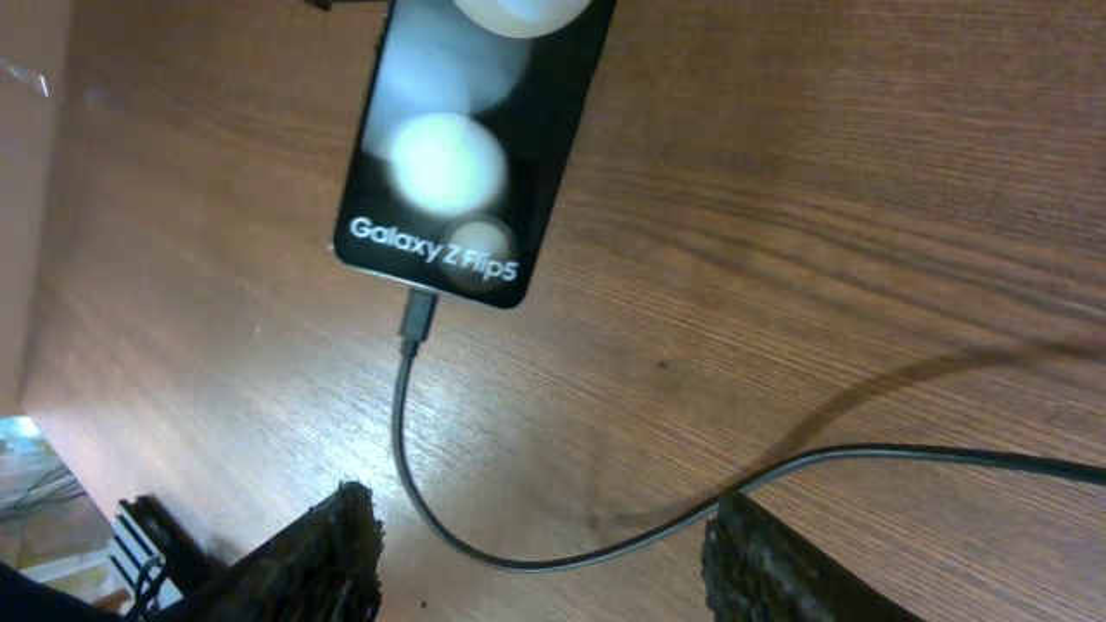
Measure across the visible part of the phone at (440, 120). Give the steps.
Actual size ≈ 7.0 cm
Edge pixels: (367, 100), (567, 157)
Size in the image = √((567 - 367)² + (157 - 100)²) = 208 px
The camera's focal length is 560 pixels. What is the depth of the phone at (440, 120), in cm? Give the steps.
Distance from the camera = focal length · actual size / size in the image = 560 · 7.0 / 208 = 18.8 cm
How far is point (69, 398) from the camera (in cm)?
59.1
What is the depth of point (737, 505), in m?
0.086
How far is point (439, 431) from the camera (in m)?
0.304
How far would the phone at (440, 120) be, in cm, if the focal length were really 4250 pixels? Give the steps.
Distance from the camera = focal length · actual size / size in the image = 4250 · 7.0 / 208 = 143.0 cm
